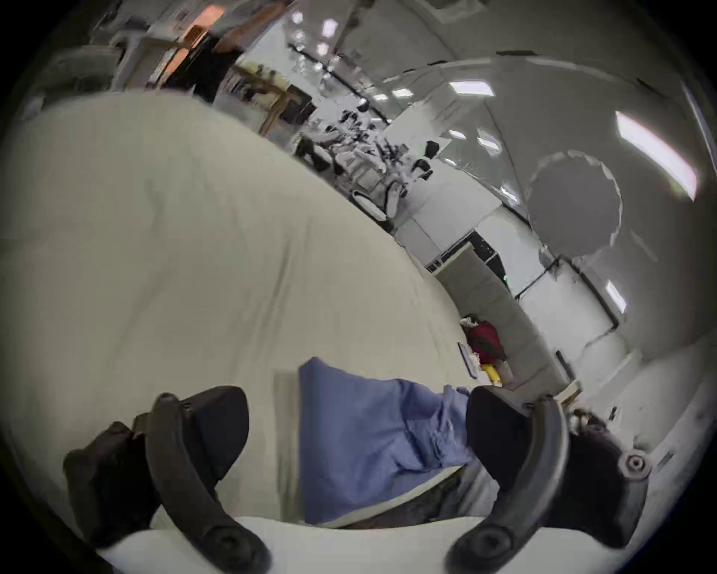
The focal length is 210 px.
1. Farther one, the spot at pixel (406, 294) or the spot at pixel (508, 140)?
spot at pixel (508, 140)
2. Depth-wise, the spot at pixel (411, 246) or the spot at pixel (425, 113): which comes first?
spot at pixel (411, 246)
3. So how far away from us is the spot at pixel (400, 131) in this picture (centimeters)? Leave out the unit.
475
